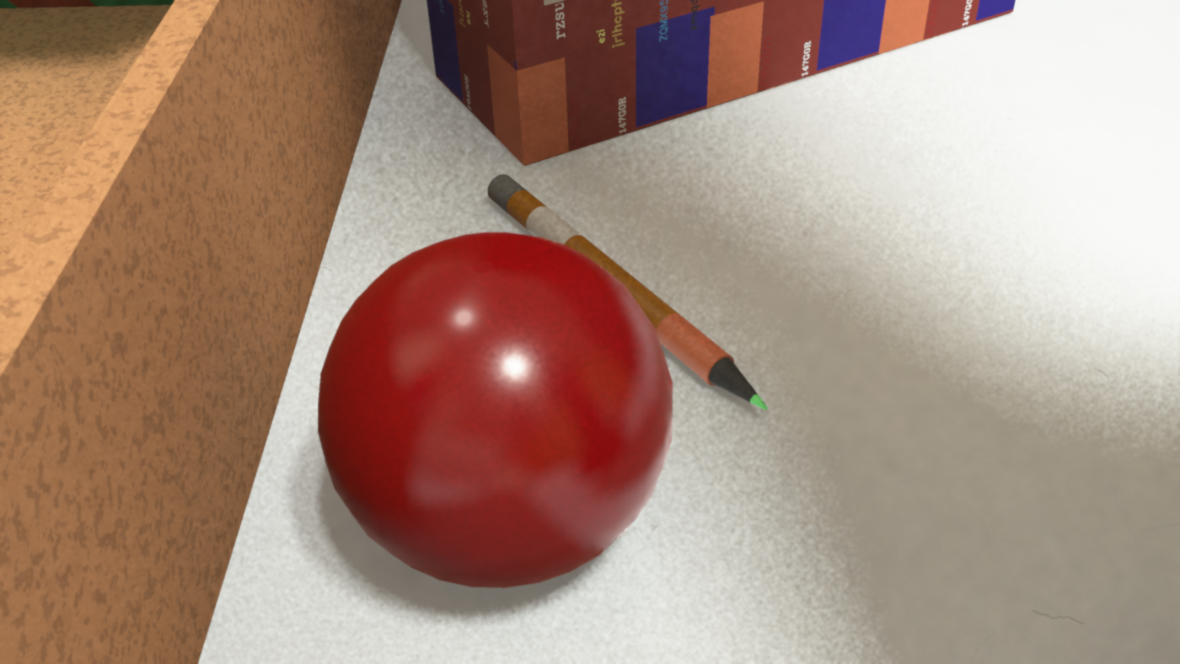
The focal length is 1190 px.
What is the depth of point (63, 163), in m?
0.30
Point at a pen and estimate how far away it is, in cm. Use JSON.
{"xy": [657, 309], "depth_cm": 24.4}
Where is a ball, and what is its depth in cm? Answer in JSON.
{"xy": [495, 409], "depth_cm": 16.4}
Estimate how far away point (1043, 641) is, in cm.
18.9
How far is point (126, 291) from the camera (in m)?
0.16
